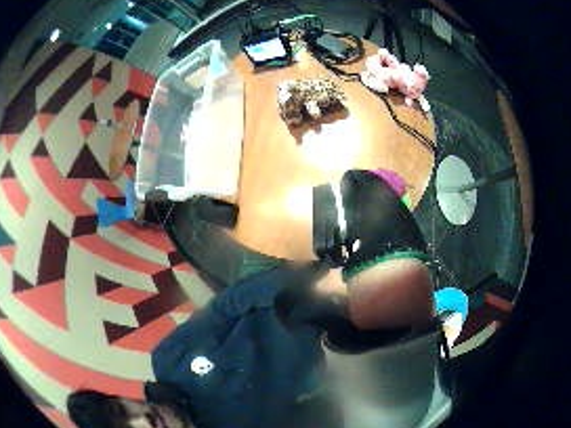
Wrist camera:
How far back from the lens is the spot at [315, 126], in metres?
It's roughly 0.360 metres from the lens.
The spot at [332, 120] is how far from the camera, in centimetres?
About 34.8 centimetres.
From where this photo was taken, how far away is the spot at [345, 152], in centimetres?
34.0 centimetres or so.
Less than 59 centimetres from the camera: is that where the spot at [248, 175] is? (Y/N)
Y
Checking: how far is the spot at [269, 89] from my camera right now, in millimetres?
Looks like 396 millimetres.
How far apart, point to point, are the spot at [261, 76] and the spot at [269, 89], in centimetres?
Estimated: 7.2 centimetres.
